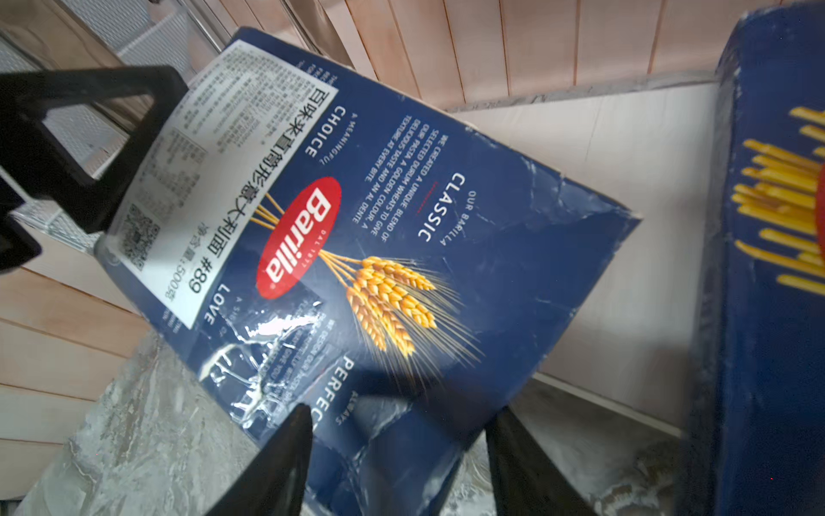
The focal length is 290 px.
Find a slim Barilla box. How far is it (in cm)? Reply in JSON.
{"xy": [359, 262], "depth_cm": 10.4}
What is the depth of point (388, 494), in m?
0.083
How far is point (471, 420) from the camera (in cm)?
8.3
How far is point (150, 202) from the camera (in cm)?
12.6
